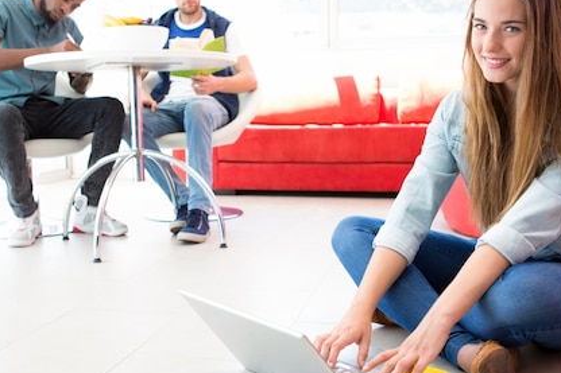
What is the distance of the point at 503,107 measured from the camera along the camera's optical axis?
1.43m

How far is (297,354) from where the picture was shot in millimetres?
1185

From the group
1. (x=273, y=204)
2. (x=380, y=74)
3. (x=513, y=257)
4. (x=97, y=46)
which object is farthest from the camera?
(x=380, y=74)

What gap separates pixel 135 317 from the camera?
1.87m

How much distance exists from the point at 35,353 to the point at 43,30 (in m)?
1.75

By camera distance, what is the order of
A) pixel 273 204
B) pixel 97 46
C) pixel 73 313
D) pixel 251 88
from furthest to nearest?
pixel 273 204 → pixel 251 88 → pixel 97 46 → pixel 73 313

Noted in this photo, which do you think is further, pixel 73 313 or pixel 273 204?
pixel 273 204

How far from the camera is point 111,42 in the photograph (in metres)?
2.56

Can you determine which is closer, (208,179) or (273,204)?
(208,179)

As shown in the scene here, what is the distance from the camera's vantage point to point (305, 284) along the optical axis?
2182 millimetres

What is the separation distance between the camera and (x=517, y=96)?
1.36 meters

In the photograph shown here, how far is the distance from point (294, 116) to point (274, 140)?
338 mm

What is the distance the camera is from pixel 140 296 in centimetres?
206

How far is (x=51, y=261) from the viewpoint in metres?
2.51

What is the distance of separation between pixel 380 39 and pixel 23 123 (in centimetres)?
292

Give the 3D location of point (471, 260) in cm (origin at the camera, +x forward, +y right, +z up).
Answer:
(131, 33, -13)

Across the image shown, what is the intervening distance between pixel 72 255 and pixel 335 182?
191 centimetres

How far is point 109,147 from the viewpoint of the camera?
9.65 ft

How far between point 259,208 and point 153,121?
86cm

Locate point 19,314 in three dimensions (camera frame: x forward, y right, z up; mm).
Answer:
(1898, -653, -321)

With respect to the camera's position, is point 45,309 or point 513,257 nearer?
point 513,257

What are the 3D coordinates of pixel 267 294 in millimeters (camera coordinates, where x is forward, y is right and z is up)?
(2081, -35, -295)

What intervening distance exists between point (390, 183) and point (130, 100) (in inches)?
69.1
